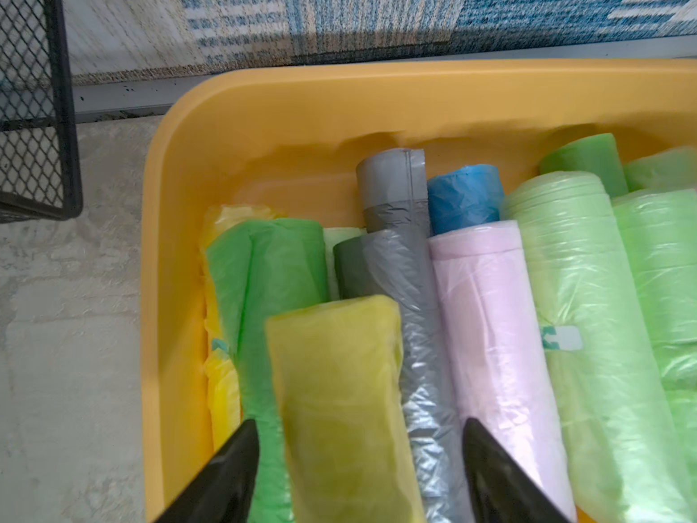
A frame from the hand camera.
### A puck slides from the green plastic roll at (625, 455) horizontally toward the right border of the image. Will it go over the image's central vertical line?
no

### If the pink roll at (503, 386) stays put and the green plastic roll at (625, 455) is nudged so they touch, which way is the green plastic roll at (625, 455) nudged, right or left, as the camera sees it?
left

